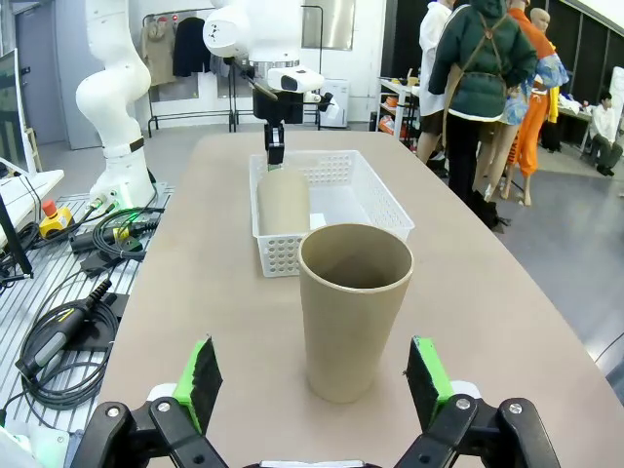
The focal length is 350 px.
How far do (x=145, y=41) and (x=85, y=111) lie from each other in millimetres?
3221

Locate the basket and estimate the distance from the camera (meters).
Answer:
(331, 179), 0.698 meters

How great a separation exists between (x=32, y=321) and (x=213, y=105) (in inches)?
145.70

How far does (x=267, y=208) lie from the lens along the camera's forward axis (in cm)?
52.0

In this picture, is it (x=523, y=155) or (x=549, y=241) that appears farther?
(x=523, y=155)

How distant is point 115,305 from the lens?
585 millimetres

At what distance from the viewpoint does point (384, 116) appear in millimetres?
3264

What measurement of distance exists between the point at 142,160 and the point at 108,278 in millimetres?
352

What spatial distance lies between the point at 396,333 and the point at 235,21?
513 mm

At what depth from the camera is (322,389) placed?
1.038ft

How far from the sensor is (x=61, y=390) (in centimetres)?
43.4

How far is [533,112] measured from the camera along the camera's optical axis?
2.210 meters

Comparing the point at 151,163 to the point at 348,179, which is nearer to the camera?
the point at 348,179

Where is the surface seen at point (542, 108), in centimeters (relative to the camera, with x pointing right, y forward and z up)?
(173.5, 215.2, 104.1)

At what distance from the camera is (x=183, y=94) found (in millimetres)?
3618

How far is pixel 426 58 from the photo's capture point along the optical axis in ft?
6.350

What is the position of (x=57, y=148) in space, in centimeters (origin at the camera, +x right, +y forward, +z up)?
(-325.0, 356.2, 124.0)

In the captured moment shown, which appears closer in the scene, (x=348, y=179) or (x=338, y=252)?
(x=338, y=252)
